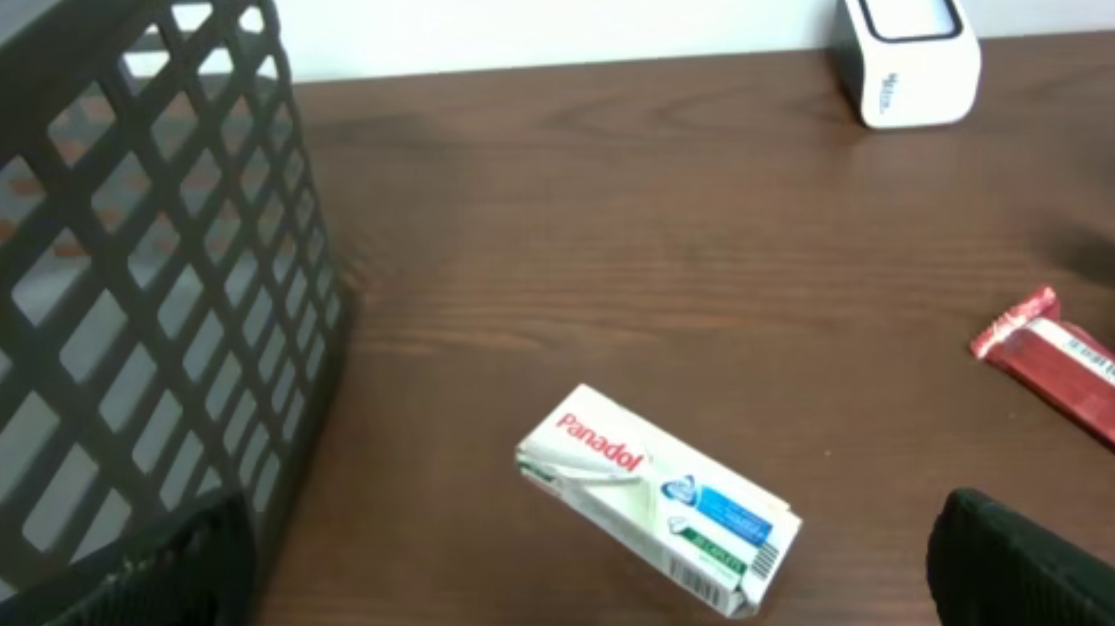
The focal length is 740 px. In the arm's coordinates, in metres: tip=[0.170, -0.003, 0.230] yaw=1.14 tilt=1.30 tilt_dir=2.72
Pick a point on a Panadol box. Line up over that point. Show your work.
Panadol box: at (684, 512)
Spot straight below the gripper: below the image
Gap right in the image ≈ 0.030 m
Gap up in the image ≈ 0.124 m
Image right, in the arm's axes = (cos(yaw), sin(yaw)) = (cos(1.14), sin(1.14)) = (0.418, 0.909)
Image up, in the arm's axes = (-sin(yaw), cos(yaw)) = (-0.909, 0.418)
Move = gap right × image right + gap up × image up = 0.030 × (0.418, 0.909) + 0.124 × (-0.909, 0.418) = (-0.100, 0.079) m
Target = tip + move = (0.170, -0.003) + (-0.100, 0.079) = (0.070, 0.076) m
Distance to move = √((-0.100)² + 0.079²) = 0.127 m
Lined up before the move (within 0.02 m)? 0.127 ≥ 0.02, so no
